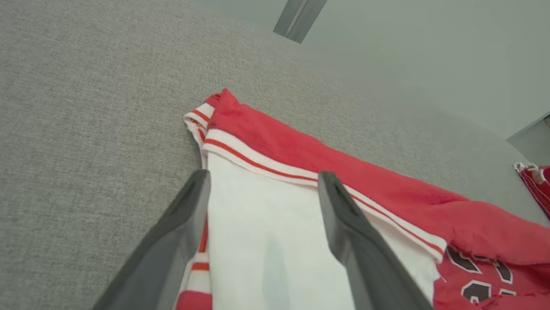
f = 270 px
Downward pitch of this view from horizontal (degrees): 43
